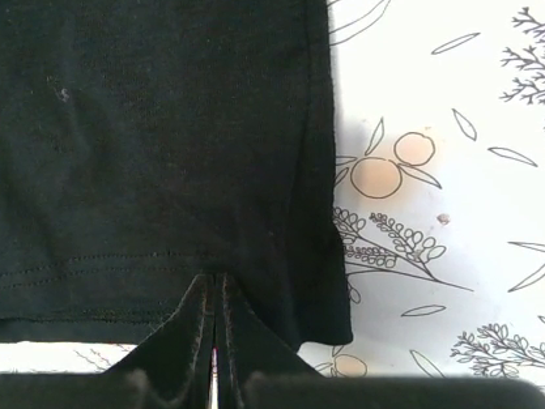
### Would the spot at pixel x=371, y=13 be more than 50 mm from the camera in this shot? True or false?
True.

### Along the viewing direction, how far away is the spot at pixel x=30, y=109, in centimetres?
14 cm.

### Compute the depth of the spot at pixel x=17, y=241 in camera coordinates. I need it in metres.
0.16 m.

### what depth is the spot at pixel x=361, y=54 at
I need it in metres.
0.11 m.

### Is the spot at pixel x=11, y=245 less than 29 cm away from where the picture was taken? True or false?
True.

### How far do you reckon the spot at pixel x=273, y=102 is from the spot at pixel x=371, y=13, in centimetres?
3 cm.

